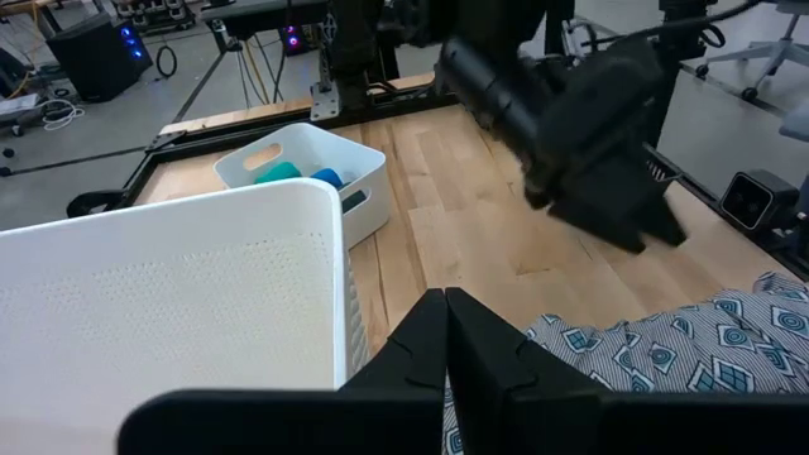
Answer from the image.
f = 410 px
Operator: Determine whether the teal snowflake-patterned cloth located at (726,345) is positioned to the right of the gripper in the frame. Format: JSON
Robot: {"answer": true}
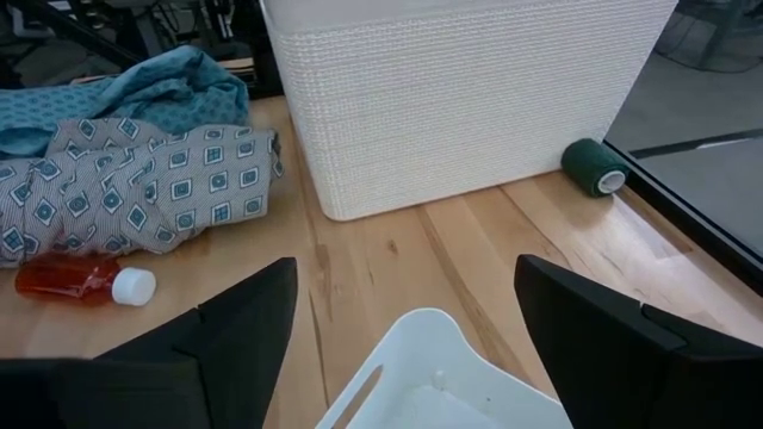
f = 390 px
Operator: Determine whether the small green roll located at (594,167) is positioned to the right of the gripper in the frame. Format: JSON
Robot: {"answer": true}
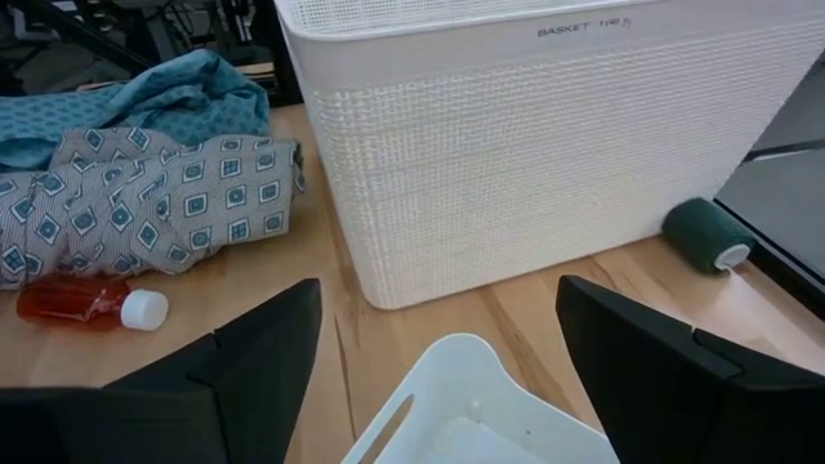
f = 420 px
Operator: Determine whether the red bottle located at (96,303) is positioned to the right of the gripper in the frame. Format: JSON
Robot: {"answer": false}
